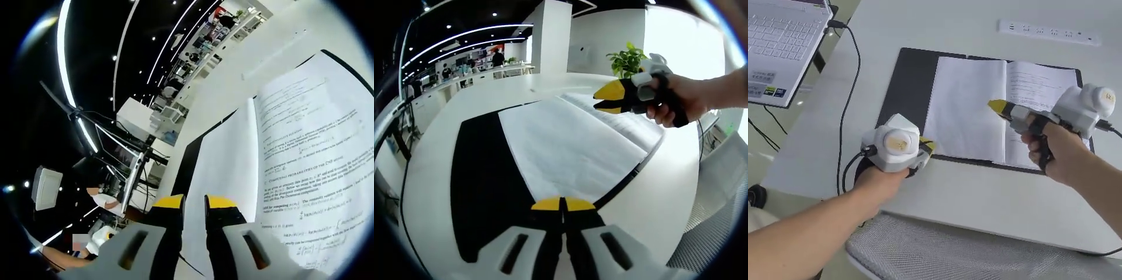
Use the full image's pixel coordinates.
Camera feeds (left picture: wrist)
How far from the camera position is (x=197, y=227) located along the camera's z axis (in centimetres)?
17.5

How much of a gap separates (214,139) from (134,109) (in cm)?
460.2

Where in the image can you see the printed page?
(310, 152)

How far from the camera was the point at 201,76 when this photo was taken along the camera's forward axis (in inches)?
100.73

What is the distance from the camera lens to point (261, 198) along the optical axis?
4.22 inches

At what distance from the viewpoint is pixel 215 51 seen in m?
1.754

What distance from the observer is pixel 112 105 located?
351.8cm

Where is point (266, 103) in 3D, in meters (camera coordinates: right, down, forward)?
(0.119, -0.062, 0.166)

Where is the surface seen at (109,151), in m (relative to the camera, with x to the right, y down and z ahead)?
(-0.494, 0.052, 0.619)

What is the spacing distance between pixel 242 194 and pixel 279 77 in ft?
0.681

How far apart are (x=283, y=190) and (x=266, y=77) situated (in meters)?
0.245

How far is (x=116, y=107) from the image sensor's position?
3779 mm

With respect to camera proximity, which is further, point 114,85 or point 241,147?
point 114,85

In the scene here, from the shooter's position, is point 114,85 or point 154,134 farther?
point 154,134

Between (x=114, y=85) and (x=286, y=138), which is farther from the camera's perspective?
(x=114, y=85)

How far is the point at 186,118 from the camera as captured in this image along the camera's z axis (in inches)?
28.30

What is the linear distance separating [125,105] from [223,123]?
482.6cm

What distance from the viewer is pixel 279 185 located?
96 mm
